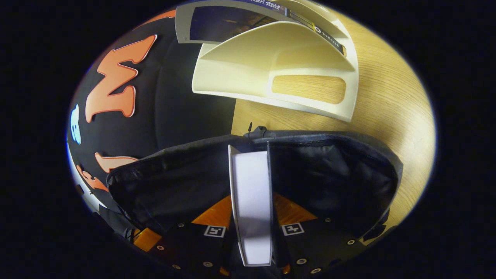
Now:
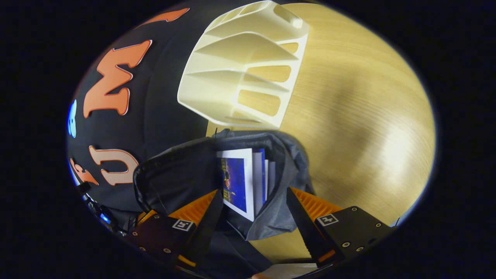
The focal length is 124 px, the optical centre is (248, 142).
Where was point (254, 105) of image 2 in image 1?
[301, 92]
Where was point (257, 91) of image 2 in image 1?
[301, 75]
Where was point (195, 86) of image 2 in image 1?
[220, 71]
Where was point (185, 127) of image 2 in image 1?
[207, 127]
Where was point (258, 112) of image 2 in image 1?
[308, 100]
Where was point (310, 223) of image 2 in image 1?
on the gripper
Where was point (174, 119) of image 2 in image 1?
[193, 118]
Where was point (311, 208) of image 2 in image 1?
on the gripper
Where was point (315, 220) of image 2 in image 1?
on the gripper
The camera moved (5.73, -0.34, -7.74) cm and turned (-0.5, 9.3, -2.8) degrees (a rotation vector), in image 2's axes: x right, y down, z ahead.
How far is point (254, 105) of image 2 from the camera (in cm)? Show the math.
In image 1: (301, 92)
Lens distortion: too large to triangulate
Depth by eye ≈ 29.8 cm
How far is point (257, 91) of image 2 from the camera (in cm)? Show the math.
In image 1: (301, 75)
Lens distortion: too large to triangulate
Depth by eye ≈ 28.9 cm
